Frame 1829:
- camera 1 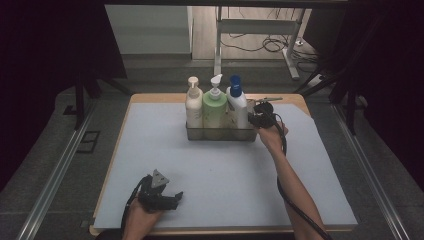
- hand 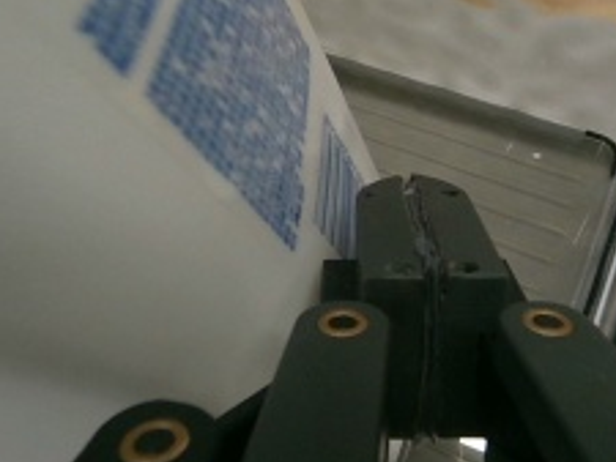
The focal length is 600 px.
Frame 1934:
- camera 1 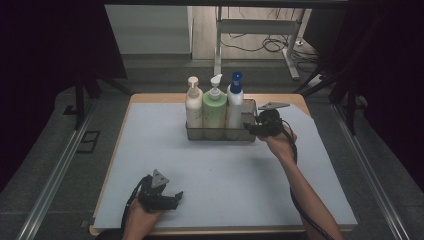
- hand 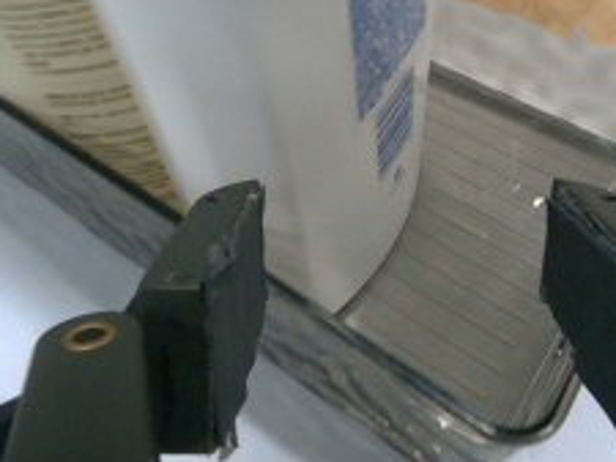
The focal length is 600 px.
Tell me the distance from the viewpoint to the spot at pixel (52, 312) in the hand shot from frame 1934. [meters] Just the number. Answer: 0.218
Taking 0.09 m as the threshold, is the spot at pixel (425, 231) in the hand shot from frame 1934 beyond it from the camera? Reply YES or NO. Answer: YES
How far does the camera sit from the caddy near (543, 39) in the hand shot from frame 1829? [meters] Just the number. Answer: 0.165
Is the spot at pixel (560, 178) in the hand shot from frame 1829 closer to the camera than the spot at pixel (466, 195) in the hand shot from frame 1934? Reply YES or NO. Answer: YES
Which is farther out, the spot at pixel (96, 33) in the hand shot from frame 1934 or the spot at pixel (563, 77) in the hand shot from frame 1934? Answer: spot at pixel (563, 77) in the hand shot from frame 1934
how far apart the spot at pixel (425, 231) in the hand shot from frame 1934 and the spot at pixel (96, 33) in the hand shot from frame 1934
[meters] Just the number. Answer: 0.130
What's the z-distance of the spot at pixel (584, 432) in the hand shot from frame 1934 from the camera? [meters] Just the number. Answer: 0.178
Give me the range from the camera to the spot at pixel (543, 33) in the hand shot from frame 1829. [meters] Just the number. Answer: 0.163
